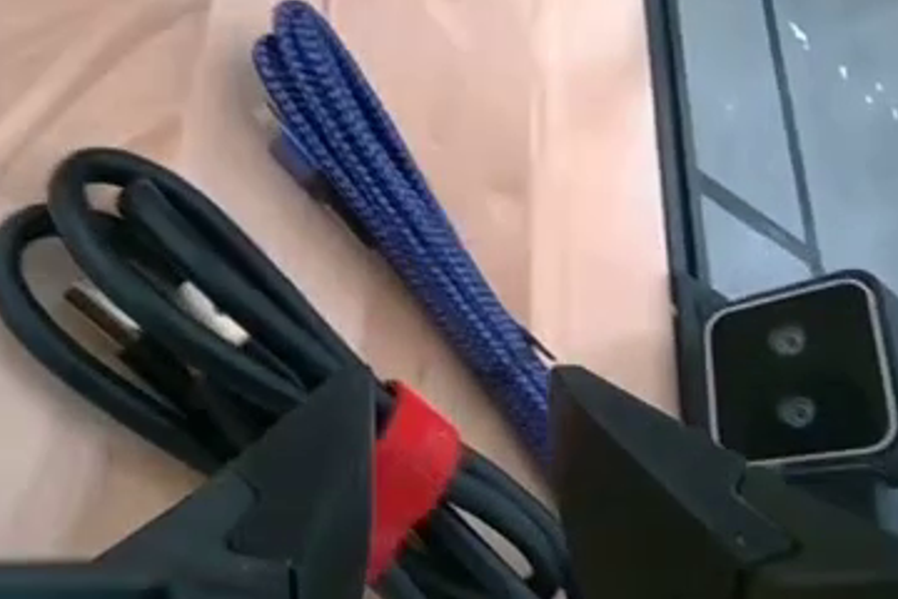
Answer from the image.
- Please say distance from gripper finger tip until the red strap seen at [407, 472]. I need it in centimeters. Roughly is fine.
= 2
